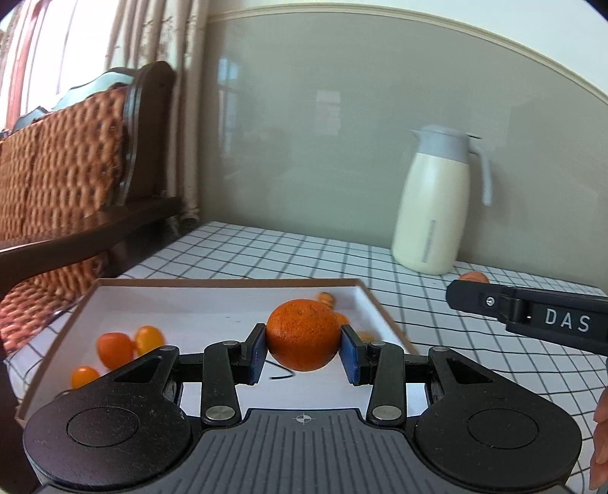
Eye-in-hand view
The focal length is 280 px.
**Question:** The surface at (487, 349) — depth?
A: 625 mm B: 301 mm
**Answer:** B

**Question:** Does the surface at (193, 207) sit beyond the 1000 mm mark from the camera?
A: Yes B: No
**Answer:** B

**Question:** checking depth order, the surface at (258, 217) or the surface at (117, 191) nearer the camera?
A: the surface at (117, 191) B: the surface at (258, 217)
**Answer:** A

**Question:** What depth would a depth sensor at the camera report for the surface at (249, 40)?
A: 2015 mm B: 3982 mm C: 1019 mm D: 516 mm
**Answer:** D

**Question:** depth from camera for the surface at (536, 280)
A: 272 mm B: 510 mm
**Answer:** B

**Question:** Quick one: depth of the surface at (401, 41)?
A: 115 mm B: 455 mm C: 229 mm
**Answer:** B

